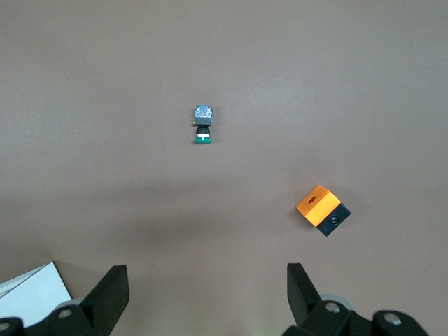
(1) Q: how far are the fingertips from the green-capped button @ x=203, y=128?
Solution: 43.9 cm away.
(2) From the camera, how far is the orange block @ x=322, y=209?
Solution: Somewhere near 53.7 cm.
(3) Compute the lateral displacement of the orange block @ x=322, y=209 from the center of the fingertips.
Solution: Close to 20.6 cm right.
